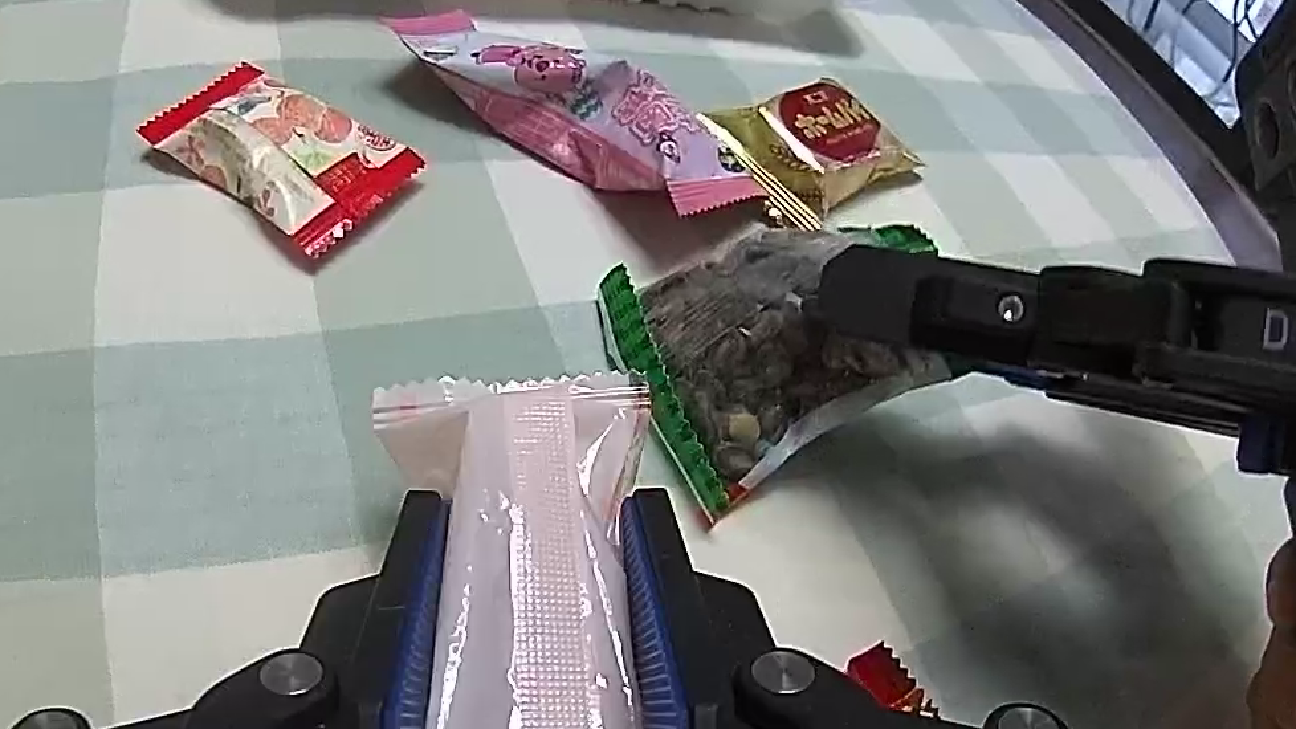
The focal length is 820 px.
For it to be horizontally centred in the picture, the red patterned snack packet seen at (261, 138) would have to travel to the right.
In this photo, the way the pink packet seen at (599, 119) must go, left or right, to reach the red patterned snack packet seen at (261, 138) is left.
